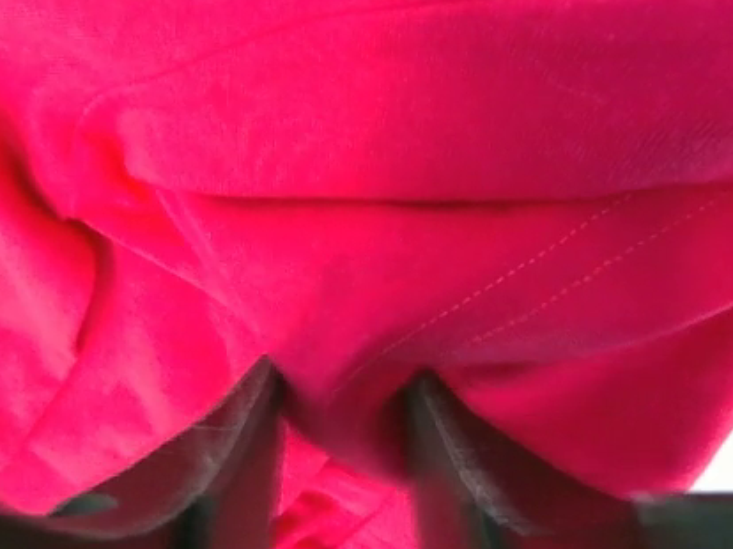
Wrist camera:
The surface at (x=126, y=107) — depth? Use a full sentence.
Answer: The distance between the lens and the surface at (x=126, y=107) is 0.141 m.
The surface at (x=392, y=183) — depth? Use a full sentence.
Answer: The distance between the lens and the surface at (x=392, y=183) is 0.131 m.
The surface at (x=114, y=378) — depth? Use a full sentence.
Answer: The distance between the lens and the surface at (x=114, y=378) is 0.184 m.
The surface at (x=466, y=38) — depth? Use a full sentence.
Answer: The distance between the lens and the surface at (x=466, y=38) is 0.119 m.
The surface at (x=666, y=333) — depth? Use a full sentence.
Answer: The distance between the lens and the surface at (x=666, y=333) is 0.133 m.
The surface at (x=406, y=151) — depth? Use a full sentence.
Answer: The distance between the lens and the surface at (x=406, y=151) is 0.128 m.
